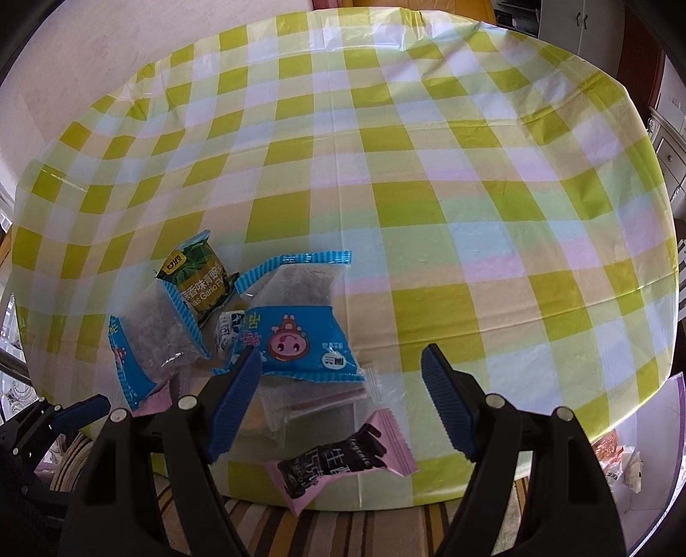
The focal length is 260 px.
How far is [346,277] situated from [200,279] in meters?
0.104

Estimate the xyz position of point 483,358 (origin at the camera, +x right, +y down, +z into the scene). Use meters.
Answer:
(0.091, 0.049, 0.147)

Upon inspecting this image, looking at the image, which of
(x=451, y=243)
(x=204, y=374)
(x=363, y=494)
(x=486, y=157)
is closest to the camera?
(x=363, y=494)

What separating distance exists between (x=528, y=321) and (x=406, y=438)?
11.7 cm

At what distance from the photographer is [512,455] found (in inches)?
1.81

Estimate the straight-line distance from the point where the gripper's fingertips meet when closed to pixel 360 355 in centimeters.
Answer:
3.2

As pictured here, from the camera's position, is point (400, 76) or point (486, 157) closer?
point (486, 157)

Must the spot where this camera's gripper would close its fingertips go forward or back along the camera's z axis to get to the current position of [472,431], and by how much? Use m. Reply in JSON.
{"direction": "back", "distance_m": 0.066}

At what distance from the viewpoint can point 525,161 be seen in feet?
0.748

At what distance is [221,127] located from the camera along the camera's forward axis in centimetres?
32.8

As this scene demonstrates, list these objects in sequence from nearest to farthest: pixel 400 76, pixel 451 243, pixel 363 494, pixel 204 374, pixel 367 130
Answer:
pixel 363 494 < pixel 204 374 < pixel 451 243 < pixel 367 130 < pixel 400 76

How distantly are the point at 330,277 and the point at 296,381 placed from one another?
2.39 inches

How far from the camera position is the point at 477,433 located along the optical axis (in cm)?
6.2

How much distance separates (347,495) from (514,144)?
0.378 metres

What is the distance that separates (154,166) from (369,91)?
35.3 cm

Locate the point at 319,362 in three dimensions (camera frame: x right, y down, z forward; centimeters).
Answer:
(-1.1, 4.0, 12.8)

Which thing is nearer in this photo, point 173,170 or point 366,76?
point 173,170

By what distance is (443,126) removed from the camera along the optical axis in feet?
0.878

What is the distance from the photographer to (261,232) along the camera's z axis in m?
0.216

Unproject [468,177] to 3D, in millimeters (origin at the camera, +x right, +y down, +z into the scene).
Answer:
(127, -105, 228)

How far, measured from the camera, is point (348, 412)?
14.2cm

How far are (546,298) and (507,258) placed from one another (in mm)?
46

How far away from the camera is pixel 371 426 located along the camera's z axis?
4.59 inches

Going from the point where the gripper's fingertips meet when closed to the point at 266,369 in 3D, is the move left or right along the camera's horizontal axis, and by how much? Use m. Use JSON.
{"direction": "left", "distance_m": 0.040}

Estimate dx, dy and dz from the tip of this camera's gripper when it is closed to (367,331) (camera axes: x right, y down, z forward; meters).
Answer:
(0.015, -0.005, 0.036)

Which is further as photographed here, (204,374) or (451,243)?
(451,243)

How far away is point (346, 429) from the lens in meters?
0.137
